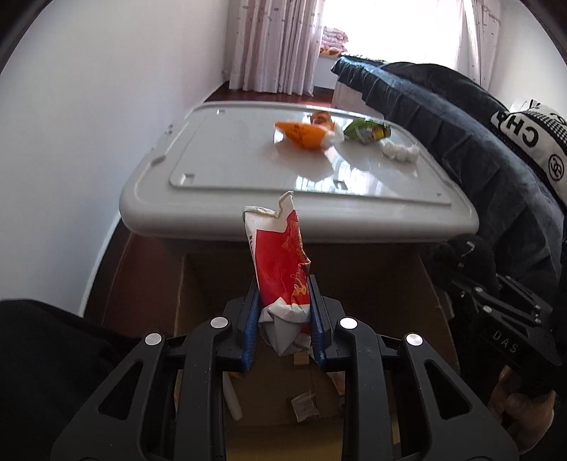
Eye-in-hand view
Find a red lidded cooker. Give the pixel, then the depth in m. I don't see the red lidded cooker anywhere in the frame.
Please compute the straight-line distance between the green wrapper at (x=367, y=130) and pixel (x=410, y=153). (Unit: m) 0.107 m.
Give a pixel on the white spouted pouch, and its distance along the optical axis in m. I can't find the white spouted pouch in this picture.
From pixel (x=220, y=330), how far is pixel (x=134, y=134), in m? 0.827 m.
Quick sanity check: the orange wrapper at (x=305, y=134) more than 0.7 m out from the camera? No.
